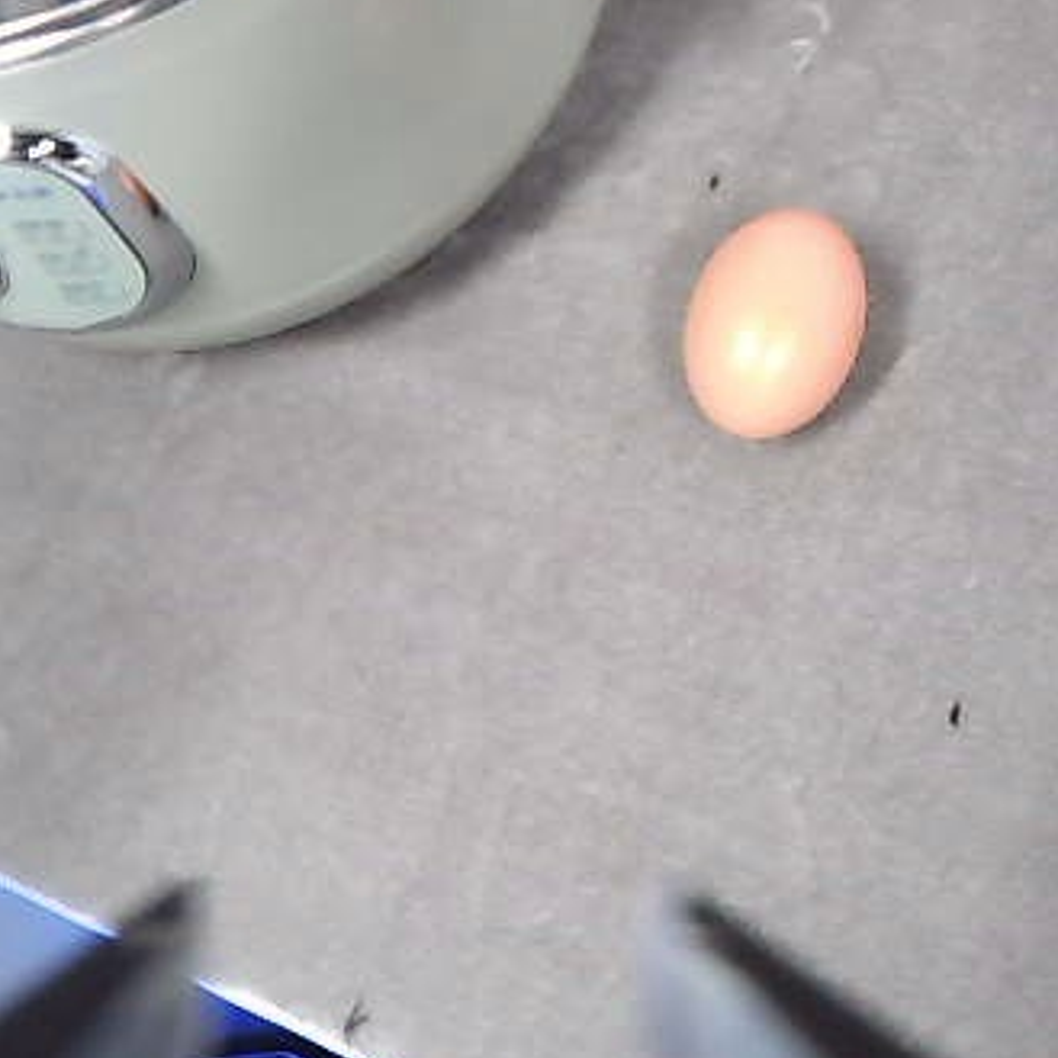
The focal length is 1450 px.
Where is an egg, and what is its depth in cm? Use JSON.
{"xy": [779, 300], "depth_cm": 35.1}
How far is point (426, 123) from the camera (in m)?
0.36
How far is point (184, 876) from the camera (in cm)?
38.1
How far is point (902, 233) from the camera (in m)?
0.39
